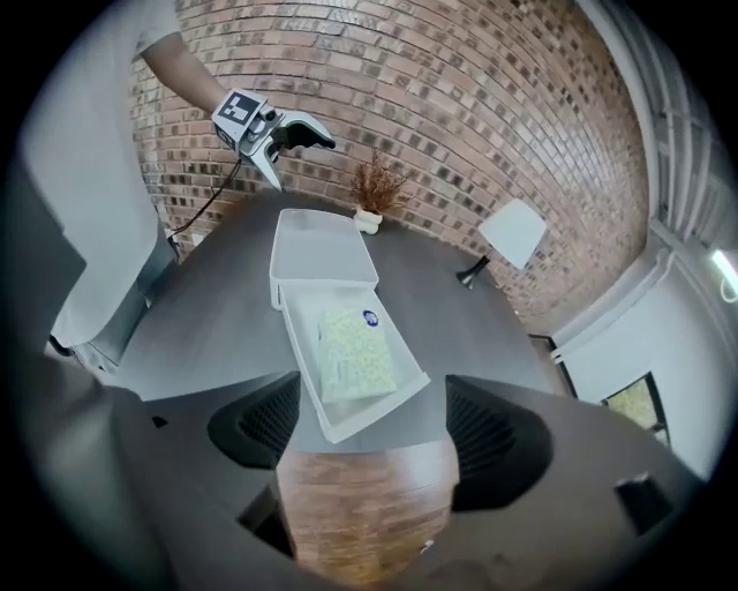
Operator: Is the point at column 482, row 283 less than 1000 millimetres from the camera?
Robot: Yes
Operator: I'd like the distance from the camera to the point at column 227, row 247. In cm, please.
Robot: Around 36.1 centimetres.
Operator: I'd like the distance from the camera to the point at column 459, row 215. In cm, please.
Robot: Estimated at 76.7 centimetres.
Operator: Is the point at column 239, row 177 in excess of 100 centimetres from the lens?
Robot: No
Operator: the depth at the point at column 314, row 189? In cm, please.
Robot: I'd say 65.9 centimetres.
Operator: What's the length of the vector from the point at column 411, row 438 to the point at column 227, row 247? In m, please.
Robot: Just about 0.577 metres.
